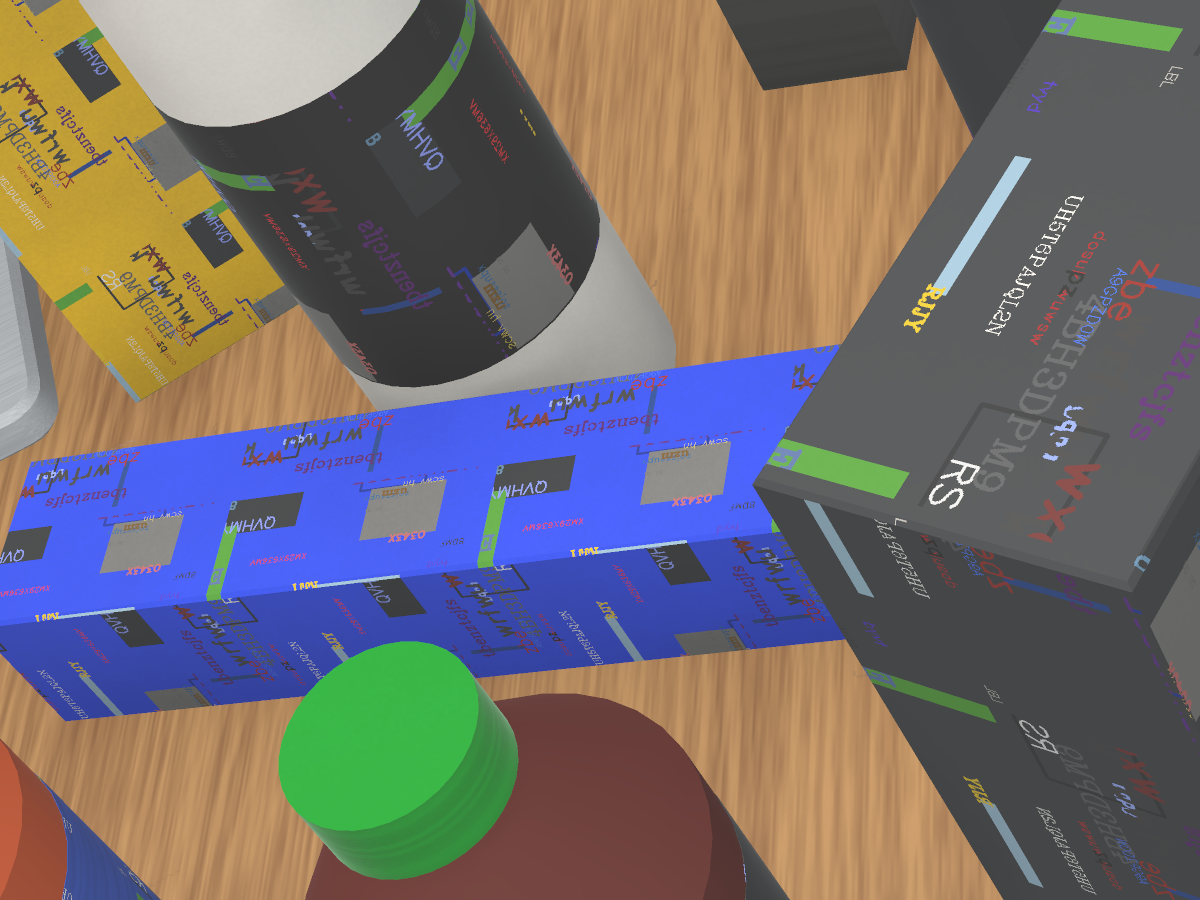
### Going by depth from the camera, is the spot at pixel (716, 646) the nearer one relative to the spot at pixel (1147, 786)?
No.

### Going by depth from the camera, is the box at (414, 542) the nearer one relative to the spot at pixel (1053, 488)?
No.

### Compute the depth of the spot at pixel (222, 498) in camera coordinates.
0.605 m or so.

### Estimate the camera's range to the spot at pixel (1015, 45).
Roughly 0.531 m.

